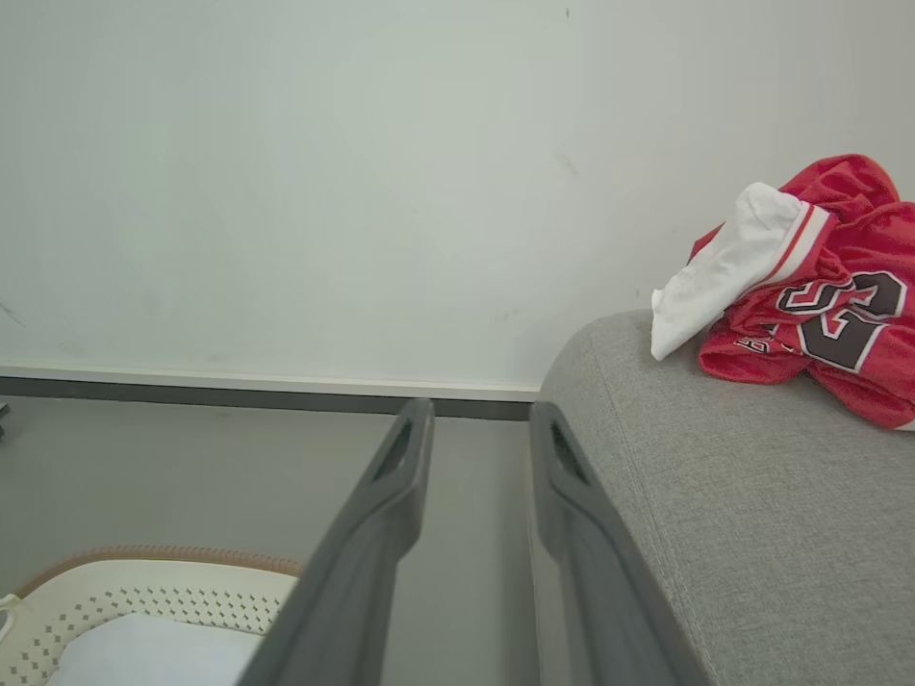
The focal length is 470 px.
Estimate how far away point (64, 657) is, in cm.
41.8
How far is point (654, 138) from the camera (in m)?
0.591
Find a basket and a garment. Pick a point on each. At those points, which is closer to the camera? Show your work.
Basket: at (190, 585), depth ≈ 45.0 cm
Garment: at (908, 314), depth ≈ 26.8 cm
Comparison: 26.8 < 45.0
Closer to the camera: garment
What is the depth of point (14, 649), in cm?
37.7
